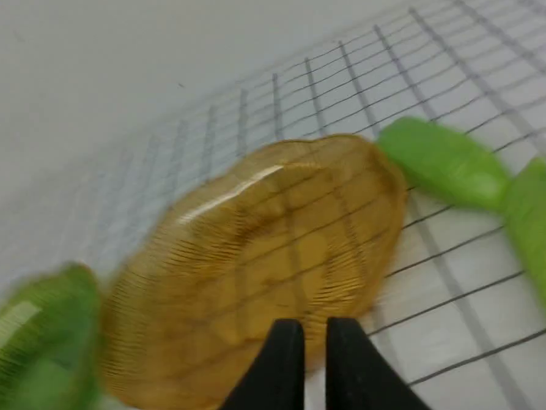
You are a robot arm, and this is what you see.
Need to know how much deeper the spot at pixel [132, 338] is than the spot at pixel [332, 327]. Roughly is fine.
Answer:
Close to 31cm.
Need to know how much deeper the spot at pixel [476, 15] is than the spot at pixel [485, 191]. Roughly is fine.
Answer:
Close to 30cm.
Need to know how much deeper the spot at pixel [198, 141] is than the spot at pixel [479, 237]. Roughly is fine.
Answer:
Close to 35cm.
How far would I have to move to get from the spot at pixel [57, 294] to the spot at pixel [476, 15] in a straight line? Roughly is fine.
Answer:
They're about 53cm apart.
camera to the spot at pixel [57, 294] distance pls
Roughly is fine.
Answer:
51cm.
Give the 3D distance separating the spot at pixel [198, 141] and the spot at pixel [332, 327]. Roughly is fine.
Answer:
They're about 60cm apart.
